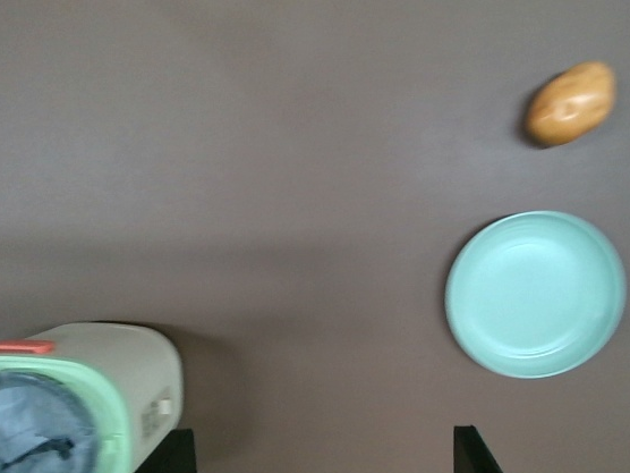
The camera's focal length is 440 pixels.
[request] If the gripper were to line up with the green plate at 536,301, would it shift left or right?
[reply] right
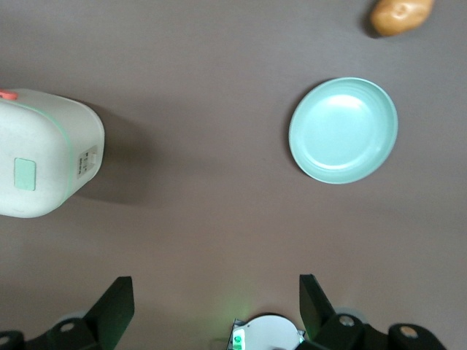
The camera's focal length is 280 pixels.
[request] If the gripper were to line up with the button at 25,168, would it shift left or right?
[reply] left
